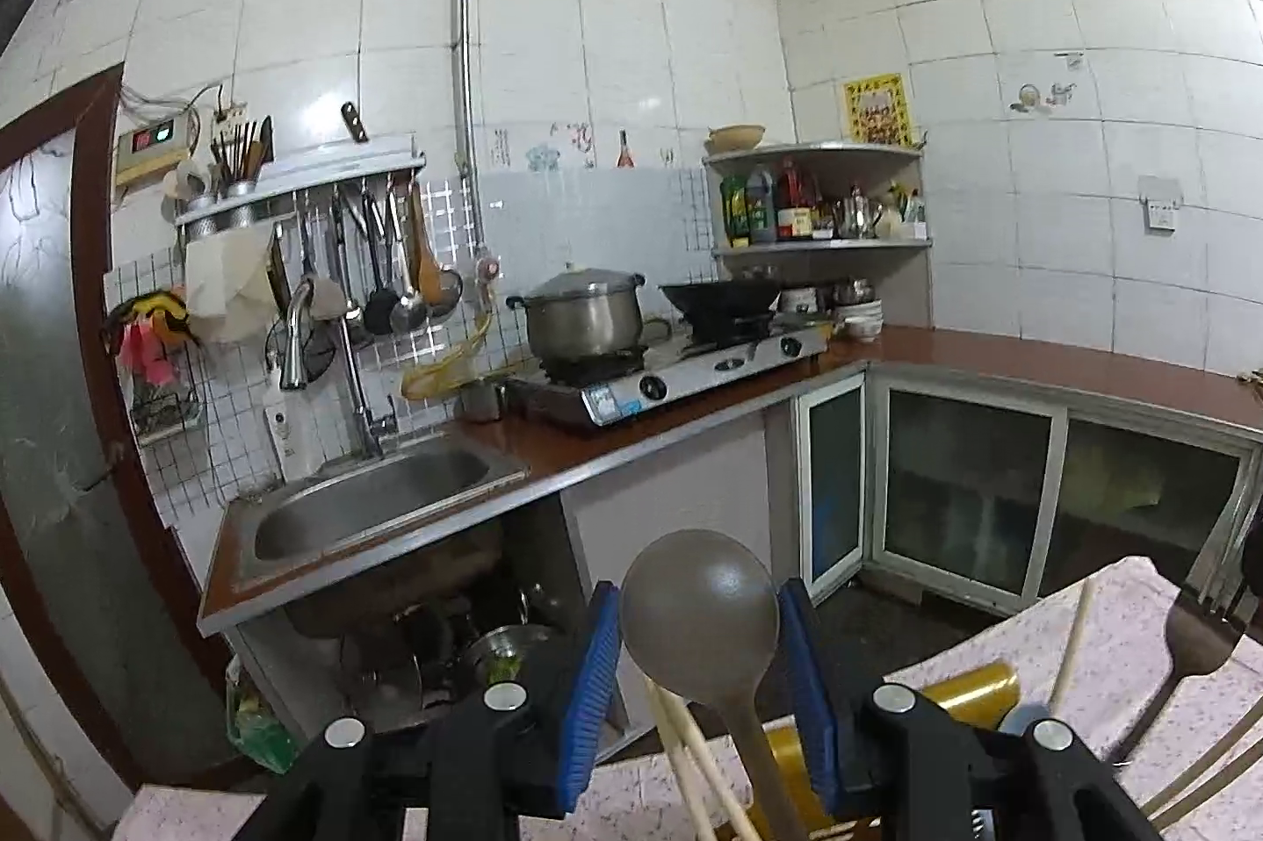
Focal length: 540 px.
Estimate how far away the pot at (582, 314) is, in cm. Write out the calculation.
Real span ≈ 23.0 cm
Edge pixels: (527, 323), (638, 304)
Apparent span = √((638 − 527)² + (323 − 304)²) = 113 px
Depth = focal length × real span ÷ apparent span = 540 × 23.0 ÷ 113 = 109.9 cm
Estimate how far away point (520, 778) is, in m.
0.065
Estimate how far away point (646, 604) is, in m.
0.118
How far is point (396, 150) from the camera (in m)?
0.963
